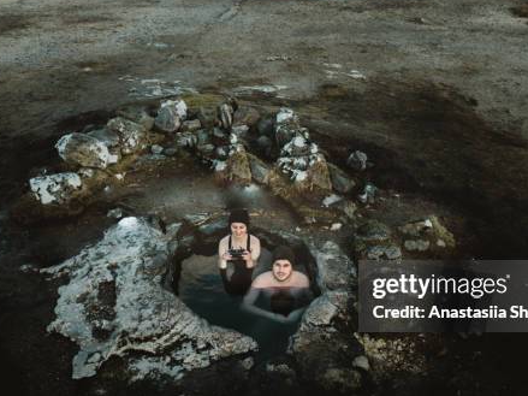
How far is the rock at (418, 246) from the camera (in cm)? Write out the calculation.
Opposite edges: (404, 245), (430, 245)
Physical size ≈ 31.9 cm
Size in the image = 430 − 404 = 26 px
Focal length ≈ 470 px
Depth = focal length × physical size / size in the image = 470 × 31.9 / 26 = 576.7 cm
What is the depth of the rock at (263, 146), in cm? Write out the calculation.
Opposite edges: (264, 134), (264, 157)
Physical size ≈ 38.4 cm
Size in the image = 157 − 134 = 23 px
Depth = focal length × physical size / size in the image = 470 × 38.4 / 23 = 784.7 cm
